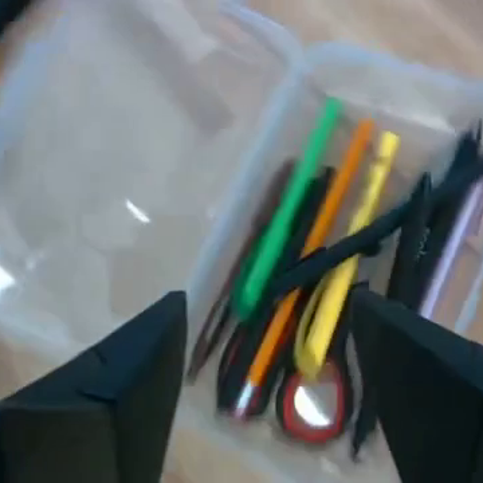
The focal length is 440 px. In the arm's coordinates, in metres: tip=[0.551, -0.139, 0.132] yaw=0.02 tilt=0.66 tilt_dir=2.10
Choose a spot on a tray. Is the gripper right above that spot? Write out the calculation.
Tray: at (267, 306)
Where the gripper would land: (343, 325)
Error right in the picture ≈ -0.038 m
Error up in the picture ≈ 0.010 m
Picture right, in the arm's axes = (cos(yaw), sin(yaw)) = (cos(0.02), sin(0.02)) = (1.000, 0.020)
Picture up, in the arm's axes = (-sin(yaw), cos(yaw)) = (-0.020, 1.000)
Move = error right × picture right + error up × picture up = -0.038 × (1.000, 0.020) + 0.010 × (-0.020, 1.000) = (-0.038, 0.009) m
Target = tip + move = (0.551, -0.139) + (-0.038, 0.009) = (0.513, -0.130) m
Length of the move = √((-0.038)² + 0.009²) = 0.039 m
Lined up (within 0.02 m)? 0.039 ≥ 0.02, so no
